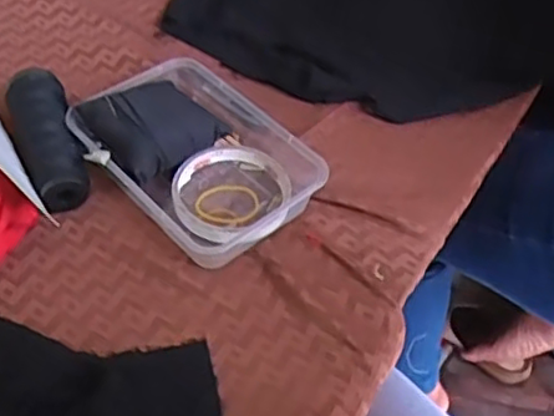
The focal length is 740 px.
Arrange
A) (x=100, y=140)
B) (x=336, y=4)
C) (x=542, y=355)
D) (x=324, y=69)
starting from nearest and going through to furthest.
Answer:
1. (x=100, y=140)
2. (x=324, y=69)
3. (x=336, y=4)
4. (x=542, y=355)

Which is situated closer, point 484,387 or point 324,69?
point 324,69

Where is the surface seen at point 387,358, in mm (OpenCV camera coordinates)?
(71, 97, 483)

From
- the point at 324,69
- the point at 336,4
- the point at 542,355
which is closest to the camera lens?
the point at 324,69

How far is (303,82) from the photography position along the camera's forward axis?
62.3 centimetres

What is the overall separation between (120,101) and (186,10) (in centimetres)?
18.2

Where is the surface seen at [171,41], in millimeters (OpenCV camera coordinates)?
(-94, -148, 658)

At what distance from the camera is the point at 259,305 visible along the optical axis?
19.43 inches

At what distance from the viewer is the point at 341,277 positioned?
508 mm

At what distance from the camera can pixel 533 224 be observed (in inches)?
27.08

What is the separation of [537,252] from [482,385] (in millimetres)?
533

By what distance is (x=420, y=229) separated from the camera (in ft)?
1.774

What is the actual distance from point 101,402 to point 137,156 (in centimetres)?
18.1

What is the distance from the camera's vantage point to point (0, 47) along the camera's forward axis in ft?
2.092

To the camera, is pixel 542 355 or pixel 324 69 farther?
pixel 542 355

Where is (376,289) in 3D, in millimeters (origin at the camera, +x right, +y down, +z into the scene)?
(67, 55, 502)

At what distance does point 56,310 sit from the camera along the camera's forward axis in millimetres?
476

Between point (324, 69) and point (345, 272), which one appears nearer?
point (345, 272)

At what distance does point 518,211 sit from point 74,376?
44.5 centimetres

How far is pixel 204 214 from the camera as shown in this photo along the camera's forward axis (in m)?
0.523

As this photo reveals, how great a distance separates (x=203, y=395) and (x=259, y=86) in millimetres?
284

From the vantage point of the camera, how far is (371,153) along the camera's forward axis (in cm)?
58.5

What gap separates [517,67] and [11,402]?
1.864 feet
